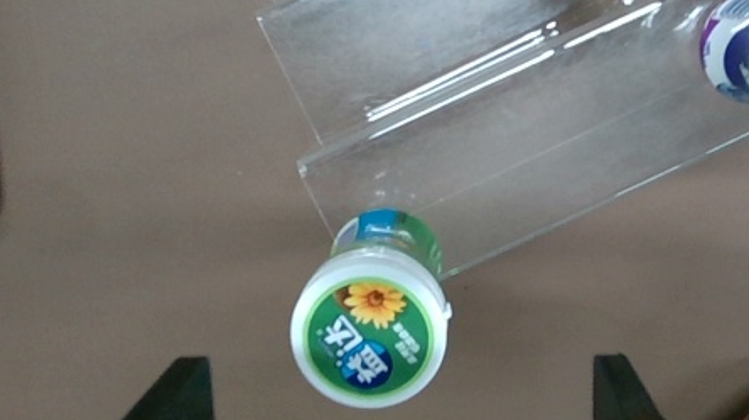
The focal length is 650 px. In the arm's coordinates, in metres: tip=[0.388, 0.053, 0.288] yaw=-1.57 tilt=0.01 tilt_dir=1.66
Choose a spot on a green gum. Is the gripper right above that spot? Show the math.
Green gum: pixel (368, 324)
Going straight down, the gripper lands at: (424, 265)
Gap right in the picture ~ -0.019 m
Gap up in the picture ~ -0.019 m
Picture right, in the arm's axes = (cos(yaw), sin(yaw)) = (cos(-1.57), sin(-1.57)) = (0.001, -1.000)
Picture up, in the arm's axes = (-sin(yaw), cos(yaw)) = (1.000, 0.001)
Move = gap right * picture right + gap up * picture up = -0.019 * (0.001, -1.000) + (-0.019) * (1.000, 0.001) = (-0.019, 0.019) m
Goal = tip + move = (0.388, 0.053) + (-0.019, 0.019) = (0.369, 0.072) m
Distance to move = sqrt((-0.019)**2 + 0.019**2) = 0.027 m
Lined up (within 0.02 m)? 0.027 >= 0.02, so no
